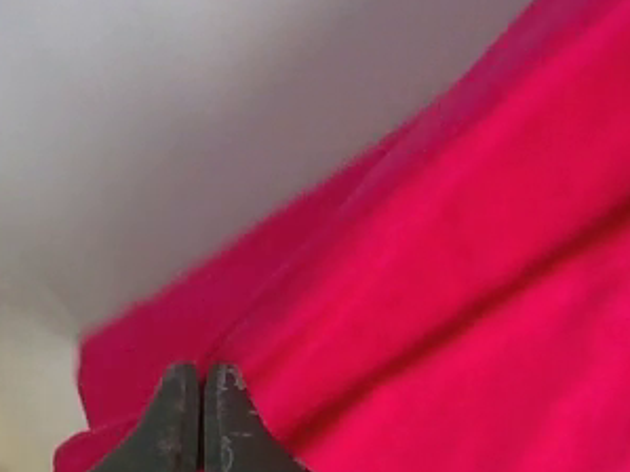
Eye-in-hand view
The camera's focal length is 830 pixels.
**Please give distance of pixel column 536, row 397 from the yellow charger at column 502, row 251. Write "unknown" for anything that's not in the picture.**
unknown

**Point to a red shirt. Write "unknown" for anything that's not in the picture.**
column 542, row 308

